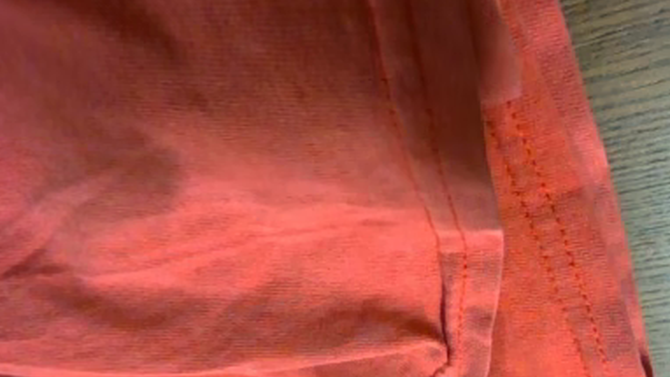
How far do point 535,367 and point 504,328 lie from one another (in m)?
0.01

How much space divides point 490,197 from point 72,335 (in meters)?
0.12

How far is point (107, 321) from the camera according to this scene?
0.16m

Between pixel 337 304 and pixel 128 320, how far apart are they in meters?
0.06

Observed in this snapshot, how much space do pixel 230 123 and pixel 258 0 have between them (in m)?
0.02

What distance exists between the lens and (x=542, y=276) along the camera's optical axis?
0.13 meters

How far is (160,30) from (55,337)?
0.10m

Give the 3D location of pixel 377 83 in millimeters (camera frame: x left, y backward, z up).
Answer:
(-8, -101, 18)

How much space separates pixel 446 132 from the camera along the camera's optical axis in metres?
0.10

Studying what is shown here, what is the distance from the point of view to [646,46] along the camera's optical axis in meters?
0.11

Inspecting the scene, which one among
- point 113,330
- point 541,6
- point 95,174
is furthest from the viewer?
point 113,330

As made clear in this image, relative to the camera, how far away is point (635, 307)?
0.13 m

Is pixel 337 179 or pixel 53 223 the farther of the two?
pixel 53 223

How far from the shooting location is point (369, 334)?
0.14 metres

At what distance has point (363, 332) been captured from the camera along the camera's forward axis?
14.4cm

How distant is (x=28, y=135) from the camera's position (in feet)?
0.44

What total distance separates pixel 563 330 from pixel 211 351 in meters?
0.09

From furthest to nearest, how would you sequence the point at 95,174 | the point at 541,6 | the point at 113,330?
1. the point at 113,330
2. the point at 95,174
3. the point at 541,6

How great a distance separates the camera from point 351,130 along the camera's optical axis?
0.346ft

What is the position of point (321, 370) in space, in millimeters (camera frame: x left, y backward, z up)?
(3, -155, -50)

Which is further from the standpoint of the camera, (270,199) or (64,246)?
(64,246)

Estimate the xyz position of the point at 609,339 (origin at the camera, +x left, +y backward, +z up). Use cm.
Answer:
(-6.6, -12.7, -3.6)

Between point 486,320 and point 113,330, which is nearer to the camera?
point 486,320
